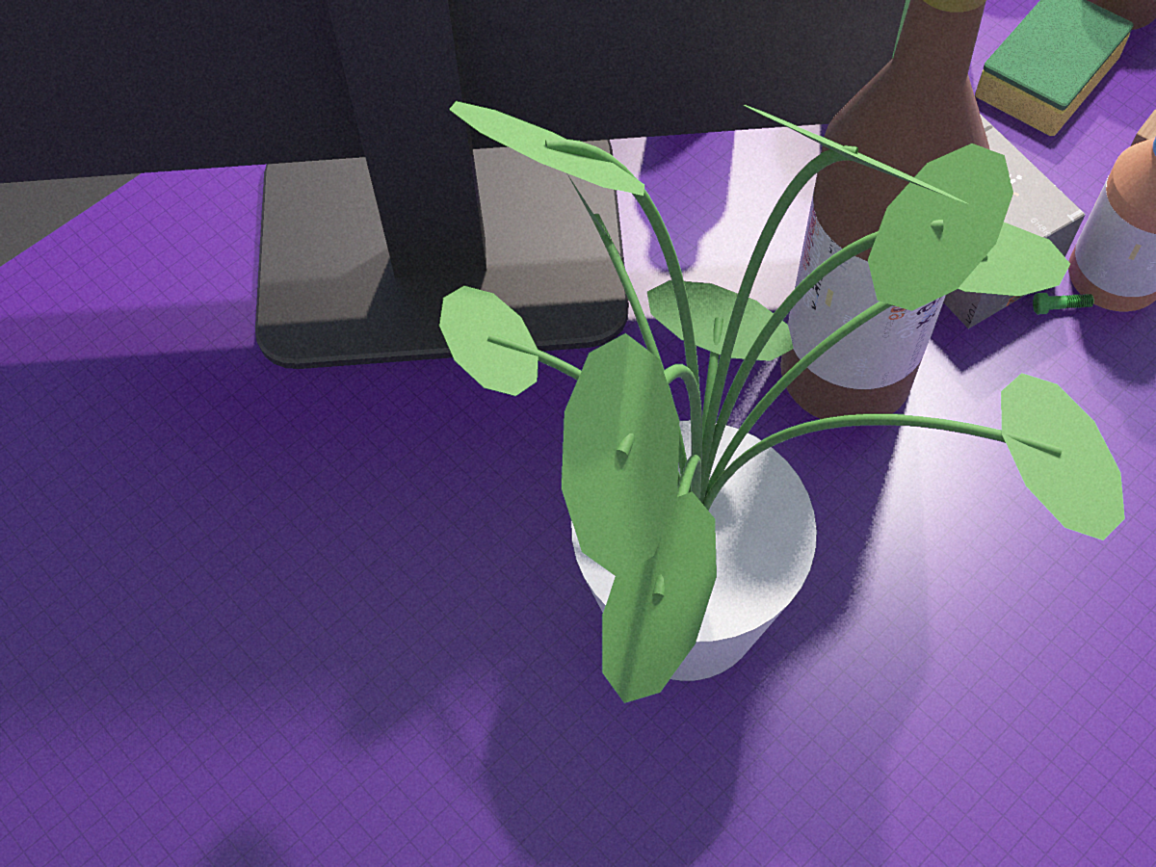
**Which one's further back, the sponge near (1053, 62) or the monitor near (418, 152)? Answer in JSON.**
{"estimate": "sponge"}

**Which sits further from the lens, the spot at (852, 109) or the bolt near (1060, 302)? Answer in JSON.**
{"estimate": "bolt near (1060, 302)"}

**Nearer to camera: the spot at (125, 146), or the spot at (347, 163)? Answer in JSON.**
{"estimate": "spot at (125, 146)"}

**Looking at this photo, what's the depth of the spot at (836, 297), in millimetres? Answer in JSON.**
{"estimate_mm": 668}

